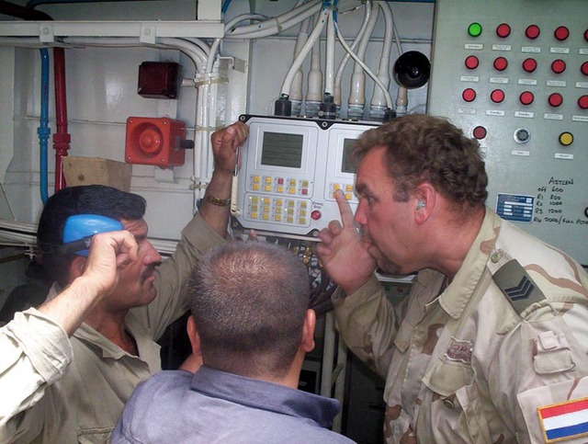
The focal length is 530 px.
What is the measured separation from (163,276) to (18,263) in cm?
100

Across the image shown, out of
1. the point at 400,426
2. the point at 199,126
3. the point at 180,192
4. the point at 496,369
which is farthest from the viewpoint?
the point at 180,192

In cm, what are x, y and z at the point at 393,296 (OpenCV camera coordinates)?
(40, 30, 212)

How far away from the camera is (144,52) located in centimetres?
218

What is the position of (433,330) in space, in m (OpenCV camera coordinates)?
(0.37, 0.29, 1.42)

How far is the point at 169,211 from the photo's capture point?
224cm

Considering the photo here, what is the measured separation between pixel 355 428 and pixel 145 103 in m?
1.62

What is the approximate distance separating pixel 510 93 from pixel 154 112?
137 centimetres

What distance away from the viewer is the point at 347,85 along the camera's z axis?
2.00 m

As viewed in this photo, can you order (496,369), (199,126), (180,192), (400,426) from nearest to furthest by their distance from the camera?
(496,369) < (400,426) < (199,126) < (180,192)

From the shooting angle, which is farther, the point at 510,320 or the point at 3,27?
the point at 3,27

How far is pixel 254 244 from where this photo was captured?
109 centimetres

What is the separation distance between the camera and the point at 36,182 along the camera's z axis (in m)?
2.33

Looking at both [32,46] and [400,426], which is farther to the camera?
[32,46]

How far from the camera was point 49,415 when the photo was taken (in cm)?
116

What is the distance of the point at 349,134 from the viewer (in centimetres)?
174

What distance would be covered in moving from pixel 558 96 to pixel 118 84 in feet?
5.51

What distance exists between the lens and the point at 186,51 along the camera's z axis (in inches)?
72.3

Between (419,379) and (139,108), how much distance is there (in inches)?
61.5

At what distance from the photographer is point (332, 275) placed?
5.55 ft

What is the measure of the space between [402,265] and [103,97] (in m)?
1.51

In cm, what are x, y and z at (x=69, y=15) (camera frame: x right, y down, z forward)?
(-95, -88, 224)

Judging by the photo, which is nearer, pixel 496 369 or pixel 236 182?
pixel 496 369
